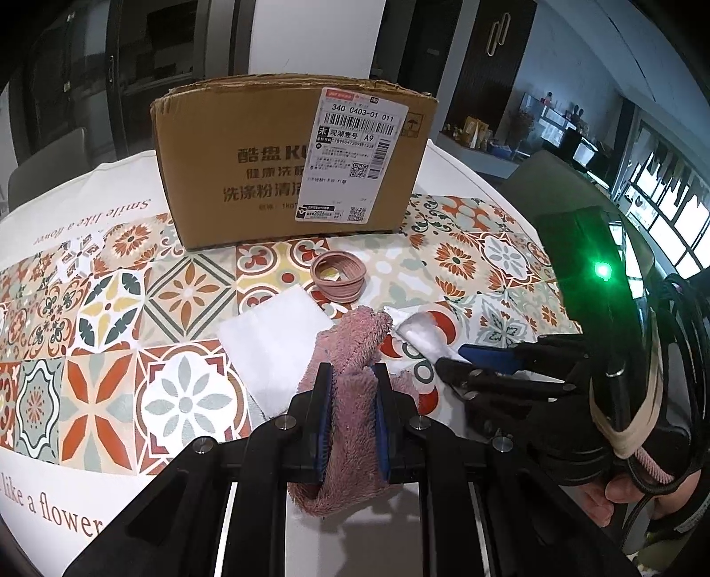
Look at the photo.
> What distance is point (131, 412) from the camera at?
approx. 13.2 cm
> Quick one: depth of point (397, 504)?
approx. 13.3 cm
> Which is nearest the camera out of point (546, 430) and point (278, 309)?
point (546, 430)
